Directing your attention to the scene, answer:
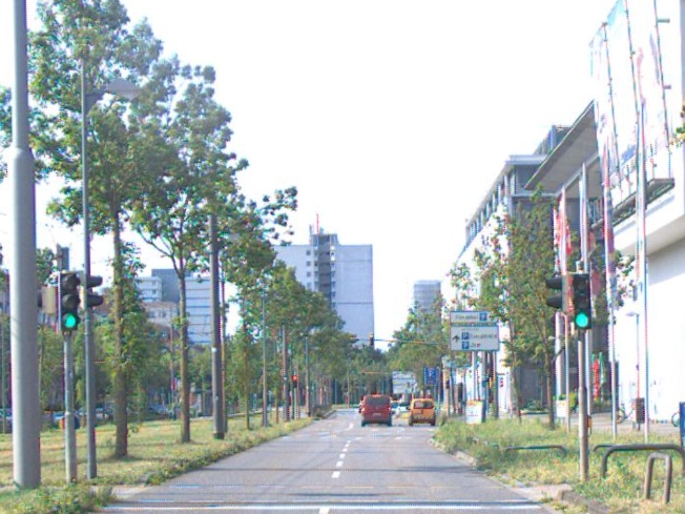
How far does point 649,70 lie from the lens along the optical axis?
7285 cm

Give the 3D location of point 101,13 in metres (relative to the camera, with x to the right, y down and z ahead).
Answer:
(-4.83, -4.66, 35.28)

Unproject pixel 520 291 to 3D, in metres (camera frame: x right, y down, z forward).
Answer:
(6.33, 1.16, 60.00)

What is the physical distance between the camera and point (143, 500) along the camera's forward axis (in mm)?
24001

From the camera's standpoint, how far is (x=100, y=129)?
33.1m

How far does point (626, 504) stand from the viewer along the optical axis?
19.4 metres

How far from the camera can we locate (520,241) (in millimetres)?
59999

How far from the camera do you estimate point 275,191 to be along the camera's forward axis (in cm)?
4942

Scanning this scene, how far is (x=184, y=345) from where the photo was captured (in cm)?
4817

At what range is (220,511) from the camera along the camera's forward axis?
71.1 ft

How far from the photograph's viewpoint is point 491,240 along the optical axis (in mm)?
61006
